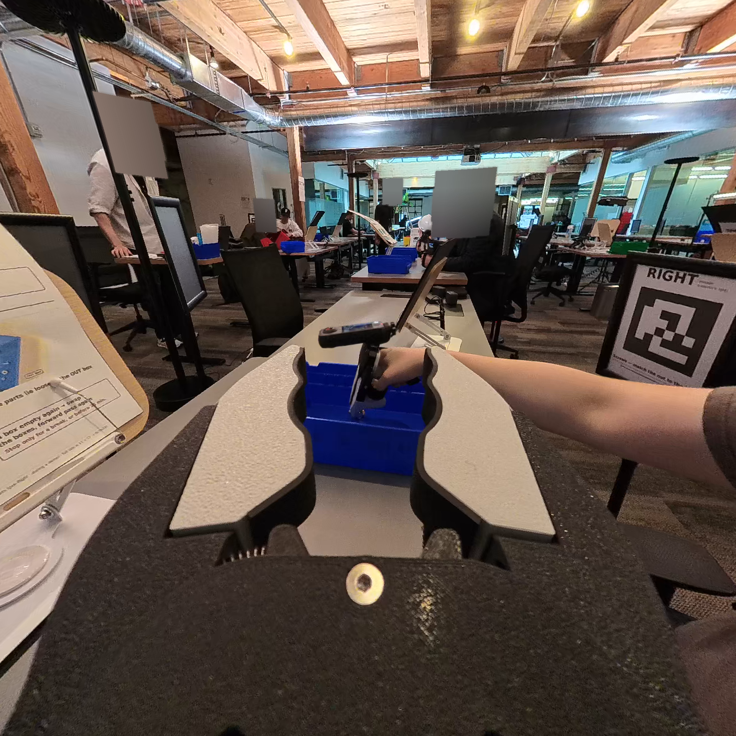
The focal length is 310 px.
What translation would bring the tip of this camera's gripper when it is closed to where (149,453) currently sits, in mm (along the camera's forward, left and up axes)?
(418, 397, -163)

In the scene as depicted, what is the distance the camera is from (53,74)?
12.100 feet

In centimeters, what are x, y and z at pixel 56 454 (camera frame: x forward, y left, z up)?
(32.8, 33.1, -9.1)

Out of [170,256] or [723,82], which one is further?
[723,82]

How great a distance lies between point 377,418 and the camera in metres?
0.657

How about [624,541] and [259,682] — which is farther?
[624,541]

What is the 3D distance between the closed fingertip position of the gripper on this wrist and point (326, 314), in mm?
1430

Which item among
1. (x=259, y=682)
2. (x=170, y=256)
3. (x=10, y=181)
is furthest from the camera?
(x=10, y=181)

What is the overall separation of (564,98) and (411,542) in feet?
21.167

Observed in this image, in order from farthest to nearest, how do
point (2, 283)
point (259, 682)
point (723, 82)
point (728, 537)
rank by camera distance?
point (723, 82) > point (728, 537) > point (2, 283) > point (259, 682)

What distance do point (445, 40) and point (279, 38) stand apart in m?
2.301

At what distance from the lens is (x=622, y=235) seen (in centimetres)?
472.3

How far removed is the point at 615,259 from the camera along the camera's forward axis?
3694 mm

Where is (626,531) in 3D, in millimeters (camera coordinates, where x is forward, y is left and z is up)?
(534, -448, -284)

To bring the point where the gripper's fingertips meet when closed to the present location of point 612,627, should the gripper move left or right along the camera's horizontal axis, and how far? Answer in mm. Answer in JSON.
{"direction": "right", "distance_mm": 39}

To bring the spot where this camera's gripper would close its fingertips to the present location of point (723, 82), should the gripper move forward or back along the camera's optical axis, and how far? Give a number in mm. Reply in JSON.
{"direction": "forward", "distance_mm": 3862}

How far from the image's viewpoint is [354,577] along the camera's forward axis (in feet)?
0.168

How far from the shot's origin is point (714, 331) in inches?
22.22

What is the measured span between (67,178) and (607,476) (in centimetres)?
625.6

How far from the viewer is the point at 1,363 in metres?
0.310

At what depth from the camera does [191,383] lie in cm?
216.2

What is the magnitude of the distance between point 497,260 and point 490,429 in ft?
7.541

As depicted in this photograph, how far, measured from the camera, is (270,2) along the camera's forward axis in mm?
3579

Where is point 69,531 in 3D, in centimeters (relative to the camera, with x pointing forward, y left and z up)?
(41.2, 39.8, -21.9)

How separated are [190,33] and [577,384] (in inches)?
240.80

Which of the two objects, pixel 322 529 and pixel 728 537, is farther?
pixel 728 537

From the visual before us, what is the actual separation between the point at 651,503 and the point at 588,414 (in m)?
1.372
